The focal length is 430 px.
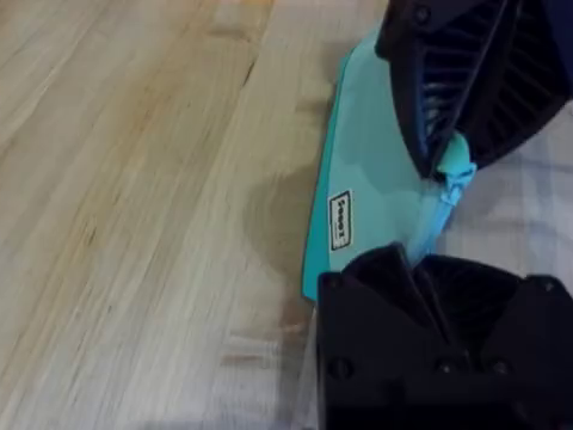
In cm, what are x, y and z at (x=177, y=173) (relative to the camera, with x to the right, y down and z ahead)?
(-7.5, -2.9, 30.8)

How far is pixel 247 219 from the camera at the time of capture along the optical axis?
0.294m

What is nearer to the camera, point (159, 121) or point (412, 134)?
point (412, 134)

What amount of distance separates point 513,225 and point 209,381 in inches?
9.07

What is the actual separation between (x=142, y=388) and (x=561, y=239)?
0.956 ft

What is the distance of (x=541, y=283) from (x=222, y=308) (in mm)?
182

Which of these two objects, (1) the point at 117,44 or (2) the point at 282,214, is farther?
(1) the point at 117,44

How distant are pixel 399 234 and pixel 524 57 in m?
0.091

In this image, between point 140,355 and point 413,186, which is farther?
point 140,355

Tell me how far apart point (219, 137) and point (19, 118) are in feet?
0.464

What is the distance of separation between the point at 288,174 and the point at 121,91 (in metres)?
0.146

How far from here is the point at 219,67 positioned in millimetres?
358

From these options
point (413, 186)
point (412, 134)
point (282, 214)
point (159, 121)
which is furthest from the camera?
point (159, 121)

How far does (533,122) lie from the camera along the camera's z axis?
0.174 m

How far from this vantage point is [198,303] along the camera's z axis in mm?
265

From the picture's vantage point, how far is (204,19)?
384mm

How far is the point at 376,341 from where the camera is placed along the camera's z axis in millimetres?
112

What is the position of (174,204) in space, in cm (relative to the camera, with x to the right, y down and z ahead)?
(-7.4, -0.7, 29.6)

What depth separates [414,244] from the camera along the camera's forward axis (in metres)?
0.201

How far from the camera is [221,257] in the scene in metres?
0.280

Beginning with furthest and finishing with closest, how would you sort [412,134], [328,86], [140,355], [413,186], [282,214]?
[328,86] > [282,214] > [140,355] > [413,186] > [412,134]

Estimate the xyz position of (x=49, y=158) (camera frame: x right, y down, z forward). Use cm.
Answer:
(-16.2, -3.9, 30.9)

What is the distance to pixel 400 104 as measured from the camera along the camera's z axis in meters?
0.178
